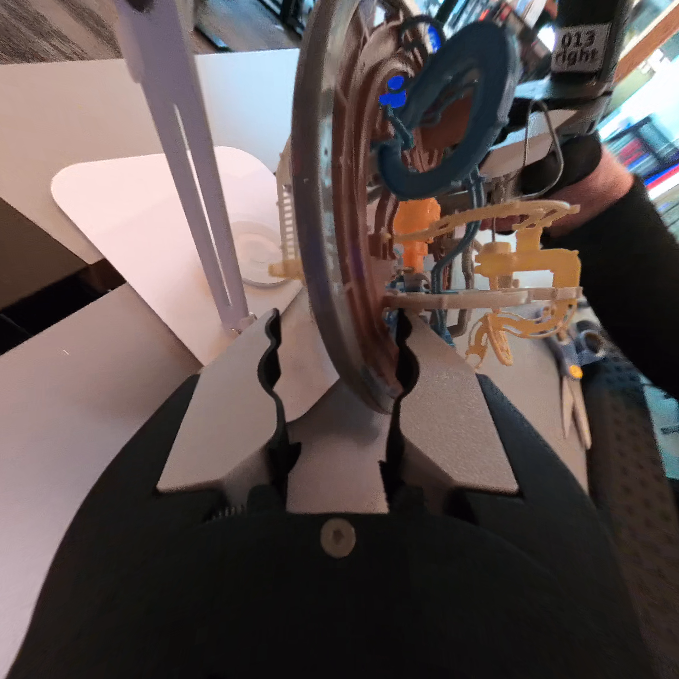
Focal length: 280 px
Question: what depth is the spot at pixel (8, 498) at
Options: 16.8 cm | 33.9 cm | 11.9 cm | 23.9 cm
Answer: 11.9 cm

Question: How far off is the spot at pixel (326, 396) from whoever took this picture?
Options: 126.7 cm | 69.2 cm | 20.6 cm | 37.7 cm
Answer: 20.6 cm

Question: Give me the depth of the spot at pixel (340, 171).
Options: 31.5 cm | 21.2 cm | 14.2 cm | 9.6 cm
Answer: 9.6 cm

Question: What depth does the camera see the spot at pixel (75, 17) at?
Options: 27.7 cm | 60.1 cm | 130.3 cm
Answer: 130.3 cm

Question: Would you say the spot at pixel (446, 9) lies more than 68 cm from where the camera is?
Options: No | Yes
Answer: Yes

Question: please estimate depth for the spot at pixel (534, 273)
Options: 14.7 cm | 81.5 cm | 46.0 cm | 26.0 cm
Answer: 46.0 cm

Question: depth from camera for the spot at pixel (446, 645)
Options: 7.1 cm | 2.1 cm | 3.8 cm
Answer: 3.8 cm

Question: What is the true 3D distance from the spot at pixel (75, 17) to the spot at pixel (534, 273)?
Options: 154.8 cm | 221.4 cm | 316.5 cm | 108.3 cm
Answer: 221.4 cm

